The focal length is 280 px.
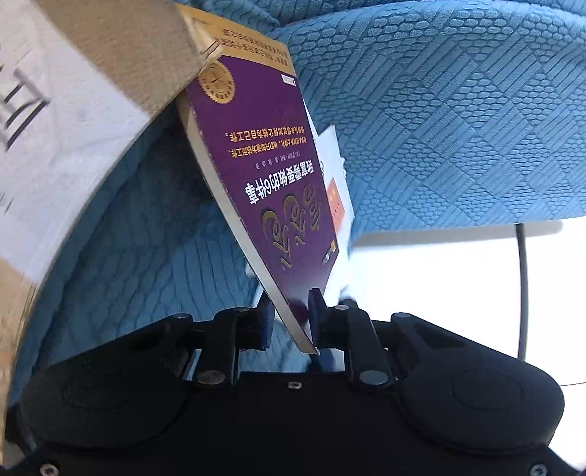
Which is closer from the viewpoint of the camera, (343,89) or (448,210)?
(343,89)

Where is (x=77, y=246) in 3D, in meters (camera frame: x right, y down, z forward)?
(-0.099, 0.005, 0.101)

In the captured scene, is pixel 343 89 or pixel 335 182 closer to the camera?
pixel 343 89

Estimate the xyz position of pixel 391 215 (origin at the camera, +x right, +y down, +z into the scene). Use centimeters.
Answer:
(16.5, -3.7, 45.0)

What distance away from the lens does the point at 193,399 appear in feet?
0.171

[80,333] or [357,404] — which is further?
[80,333]

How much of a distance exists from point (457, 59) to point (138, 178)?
0.992 ft

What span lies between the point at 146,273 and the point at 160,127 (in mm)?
83

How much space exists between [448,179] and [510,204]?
5.16 inches

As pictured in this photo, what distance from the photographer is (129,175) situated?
4.93 inches

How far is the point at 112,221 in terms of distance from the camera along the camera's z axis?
11.8 cm

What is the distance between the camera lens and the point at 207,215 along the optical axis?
18.0cm

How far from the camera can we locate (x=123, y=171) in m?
0.122

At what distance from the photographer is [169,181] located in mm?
150

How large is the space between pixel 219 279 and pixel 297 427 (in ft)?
0.506

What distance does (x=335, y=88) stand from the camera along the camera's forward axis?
285 millimetres

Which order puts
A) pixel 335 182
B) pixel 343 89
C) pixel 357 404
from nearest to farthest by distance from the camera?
pixel 357 404, pixel 343 89, pixel 335 182

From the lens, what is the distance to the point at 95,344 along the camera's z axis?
0.105 meters

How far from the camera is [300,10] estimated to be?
0.210m

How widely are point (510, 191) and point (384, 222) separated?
0.228 metres

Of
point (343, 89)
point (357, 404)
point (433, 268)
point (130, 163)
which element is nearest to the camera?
point (357, 404)

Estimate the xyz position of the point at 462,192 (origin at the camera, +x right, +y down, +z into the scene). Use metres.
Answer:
(0.257, -0.067, 0.365)

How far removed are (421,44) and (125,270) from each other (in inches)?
12.11
